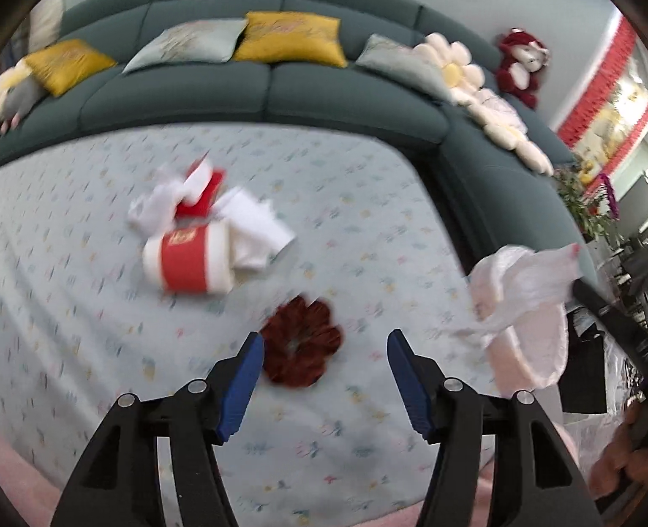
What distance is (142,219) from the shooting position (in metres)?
0.245

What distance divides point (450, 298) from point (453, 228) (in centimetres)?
83.4

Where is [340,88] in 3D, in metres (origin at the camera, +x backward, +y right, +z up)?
(-0.729, 0.054, 0.585)

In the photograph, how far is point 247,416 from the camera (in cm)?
19.0

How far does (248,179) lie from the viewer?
33.6 cm

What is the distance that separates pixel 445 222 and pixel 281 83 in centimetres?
88.9

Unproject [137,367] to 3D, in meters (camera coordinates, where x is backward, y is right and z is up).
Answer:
(-0.180, -0.172, -0.095)

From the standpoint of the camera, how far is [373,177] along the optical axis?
1.320 feet

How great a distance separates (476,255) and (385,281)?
65.8cm

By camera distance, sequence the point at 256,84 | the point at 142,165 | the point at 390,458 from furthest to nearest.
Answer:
the point at 256,84 → the point at 142,165 → the point at 390,458

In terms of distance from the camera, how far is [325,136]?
441 mm

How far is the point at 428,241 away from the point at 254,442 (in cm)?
33.2

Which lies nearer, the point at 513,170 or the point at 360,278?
the point at 360,278

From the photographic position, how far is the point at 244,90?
65.0 centimetres

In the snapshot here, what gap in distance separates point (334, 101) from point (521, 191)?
0.688 m

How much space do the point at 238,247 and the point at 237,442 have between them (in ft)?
0.609

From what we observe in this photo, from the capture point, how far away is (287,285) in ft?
0.876

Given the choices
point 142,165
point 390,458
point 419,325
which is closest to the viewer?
point 390,458

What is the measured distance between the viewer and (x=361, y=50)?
0.935 meters

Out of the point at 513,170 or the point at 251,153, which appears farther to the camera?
the point at 513,170

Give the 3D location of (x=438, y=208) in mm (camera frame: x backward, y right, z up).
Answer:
(-1139, 546, 265)

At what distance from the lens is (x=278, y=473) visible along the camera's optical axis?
16.7 cm

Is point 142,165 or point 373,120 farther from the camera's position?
point 373,120
